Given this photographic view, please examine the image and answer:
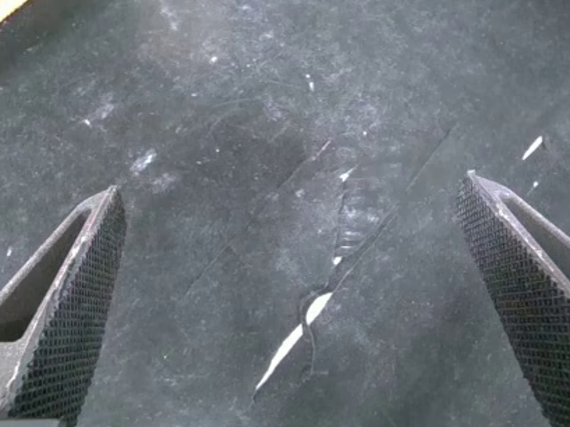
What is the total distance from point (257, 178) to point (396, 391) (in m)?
0.130

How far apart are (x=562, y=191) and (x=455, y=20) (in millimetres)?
127

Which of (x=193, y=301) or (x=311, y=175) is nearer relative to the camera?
(x=193, y=301)

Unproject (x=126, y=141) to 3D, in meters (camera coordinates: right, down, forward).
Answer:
(-0.081, -0.037, 0.225)

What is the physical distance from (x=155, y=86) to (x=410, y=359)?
19.6 cm

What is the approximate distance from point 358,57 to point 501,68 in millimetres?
97

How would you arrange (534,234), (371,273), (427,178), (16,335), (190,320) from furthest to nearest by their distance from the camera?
(427,178)
(371,273)
(190,320)
(534,234)
(16,335)

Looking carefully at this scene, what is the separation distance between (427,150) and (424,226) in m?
0.046

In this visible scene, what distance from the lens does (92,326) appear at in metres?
0.096

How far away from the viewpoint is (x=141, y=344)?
205 mm

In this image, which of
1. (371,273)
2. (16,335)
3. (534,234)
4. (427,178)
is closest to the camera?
(16,335)

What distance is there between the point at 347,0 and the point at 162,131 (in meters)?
0.144

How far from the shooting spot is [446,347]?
0.798 ft

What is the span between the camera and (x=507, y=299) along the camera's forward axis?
3.97 inches

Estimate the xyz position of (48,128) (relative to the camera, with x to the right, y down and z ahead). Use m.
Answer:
(-0.119, -0.043, 0.217)

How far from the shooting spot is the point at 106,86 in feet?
0.753

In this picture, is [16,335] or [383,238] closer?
[16,335]

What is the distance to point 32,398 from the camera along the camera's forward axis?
0.232 ft

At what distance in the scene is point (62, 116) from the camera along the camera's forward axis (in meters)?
0.220

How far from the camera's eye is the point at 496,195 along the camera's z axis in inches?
4.35

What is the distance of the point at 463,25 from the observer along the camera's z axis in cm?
29.7

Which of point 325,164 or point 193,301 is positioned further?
point 325,164

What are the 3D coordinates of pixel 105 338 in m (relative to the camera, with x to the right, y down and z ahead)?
(-0.083, 0.058, 0.201)
